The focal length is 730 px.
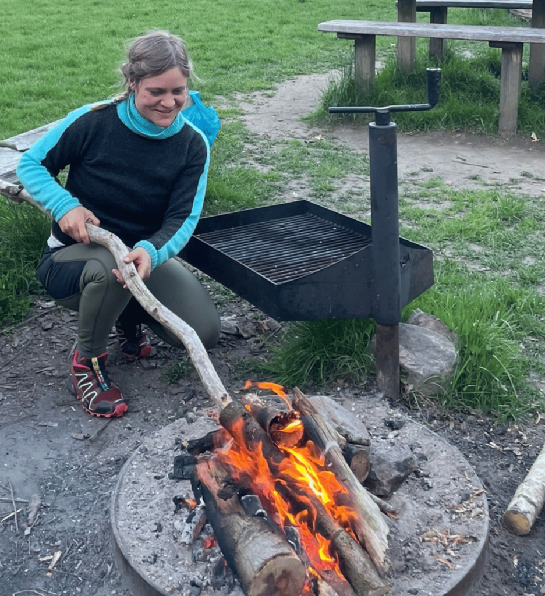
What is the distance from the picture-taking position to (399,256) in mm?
2795

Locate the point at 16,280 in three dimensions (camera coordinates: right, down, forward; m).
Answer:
(-1.43, -0.10, 4.05)

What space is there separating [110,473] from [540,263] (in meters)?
2.97

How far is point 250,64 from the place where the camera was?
1009 cm

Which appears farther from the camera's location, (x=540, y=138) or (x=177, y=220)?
(x=540, y=138)

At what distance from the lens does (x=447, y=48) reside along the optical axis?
8875 mm

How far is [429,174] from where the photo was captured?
20.5 ft

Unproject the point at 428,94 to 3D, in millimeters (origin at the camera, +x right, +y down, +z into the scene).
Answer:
(552, -722, 2580)

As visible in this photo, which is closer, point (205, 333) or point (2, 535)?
point (2, 535)

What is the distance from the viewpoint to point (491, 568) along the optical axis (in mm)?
2352

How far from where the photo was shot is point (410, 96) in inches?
299

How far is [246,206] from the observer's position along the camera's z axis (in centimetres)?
525

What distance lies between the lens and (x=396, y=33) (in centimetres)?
739

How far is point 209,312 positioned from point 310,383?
56cm

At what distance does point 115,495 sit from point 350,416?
85 cm

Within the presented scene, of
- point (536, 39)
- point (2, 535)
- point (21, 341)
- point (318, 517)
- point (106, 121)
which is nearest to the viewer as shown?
point (318, 517)

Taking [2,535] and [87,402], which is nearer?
[2,535]

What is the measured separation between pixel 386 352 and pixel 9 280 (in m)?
2.24

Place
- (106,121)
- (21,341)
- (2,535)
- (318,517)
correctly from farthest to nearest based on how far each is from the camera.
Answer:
(21,341), (106,121), (2,535), (318,517)

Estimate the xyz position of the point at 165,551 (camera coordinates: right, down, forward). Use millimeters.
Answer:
(-325, 767, 2201)

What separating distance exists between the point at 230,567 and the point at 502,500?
44.7 inches

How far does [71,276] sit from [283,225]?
120cm

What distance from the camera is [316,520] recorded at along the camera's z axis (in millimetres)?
2064
